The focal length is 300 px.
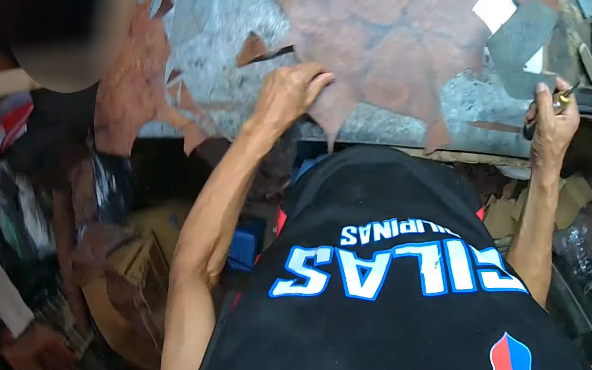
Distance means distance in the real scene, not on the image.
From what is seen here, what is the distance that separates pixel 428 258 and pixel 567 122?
26.3cm

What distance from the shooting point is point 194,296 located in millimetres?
307

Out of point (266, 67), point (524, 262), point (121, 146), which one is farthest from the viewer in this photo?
point (121, 146)

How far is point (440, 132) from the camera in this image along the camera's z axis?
43.3cm

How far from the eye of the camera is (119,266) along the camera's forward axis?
3.012ft

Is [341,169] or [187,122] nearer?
[341,169]

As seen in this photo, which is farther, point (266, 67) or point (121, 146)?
point (121, 146)

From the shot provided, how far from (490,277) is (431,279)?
52 millimetres

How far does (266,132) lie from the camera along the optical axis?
0.390 m

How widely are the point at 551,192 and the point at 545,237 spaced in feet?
0.215

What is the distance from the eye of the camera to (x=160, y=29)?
0.444m

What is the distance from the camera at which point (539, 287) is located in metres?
0.306

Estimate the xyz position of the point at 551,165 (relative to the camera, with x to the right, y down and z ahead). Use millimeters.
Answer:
(327, -24, 283)

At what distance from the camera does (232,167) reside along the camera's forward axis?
0.383m

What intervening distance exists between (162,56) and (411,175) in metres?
0.457

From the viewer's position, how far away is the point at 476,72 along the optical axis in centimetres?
39.4

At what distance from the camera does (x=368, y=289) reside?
0.766 ft

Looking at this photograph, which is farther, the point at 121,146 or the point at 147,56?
the point at 121,146

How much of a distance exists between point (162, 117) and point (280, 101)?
0.821 feet

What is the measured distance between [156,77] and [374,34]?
0.381 metres

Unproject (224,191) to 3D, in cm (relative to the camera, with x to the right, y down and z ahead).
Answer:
(-9.3, 0.9, 38.0)

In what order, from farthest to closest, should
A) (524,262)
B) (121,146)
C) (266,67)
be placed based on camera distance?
(121,146)
(266,67)
(524,262)

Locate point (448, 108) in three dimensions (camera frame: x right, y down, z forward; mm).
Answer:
(239, -122, 419)
